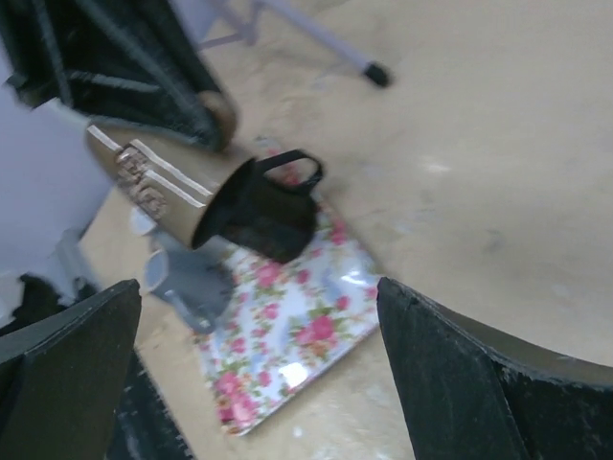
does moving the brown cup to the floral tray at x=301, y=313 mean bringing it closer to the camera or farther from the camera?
farther

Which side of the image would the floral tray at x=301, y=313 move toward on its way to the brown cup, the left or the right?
left

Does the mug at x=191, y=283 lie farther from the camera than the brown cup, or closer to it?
farther

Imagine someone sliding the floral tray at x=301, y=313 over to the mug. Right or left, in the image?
left

